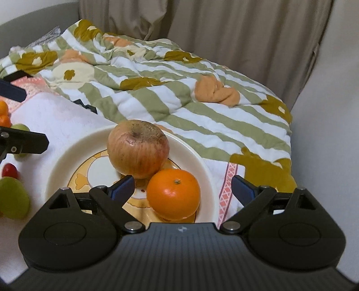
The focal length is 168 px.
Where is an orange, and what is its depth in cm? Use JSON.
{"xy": [174, 193], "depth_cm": 15.7}
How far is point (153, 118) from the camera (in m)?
0.57
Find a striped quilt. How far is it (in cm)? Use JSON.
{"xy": [179, 89], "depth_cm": 65.5}
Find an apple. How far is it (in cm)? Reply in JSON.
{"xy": [138, 148], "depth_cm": 16.5}
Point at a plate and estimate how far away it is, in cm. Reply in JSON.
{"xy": [60, 161], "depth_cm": 16.6}
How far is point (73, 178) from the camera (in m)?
0.18
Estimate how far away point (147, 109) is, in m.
0.56
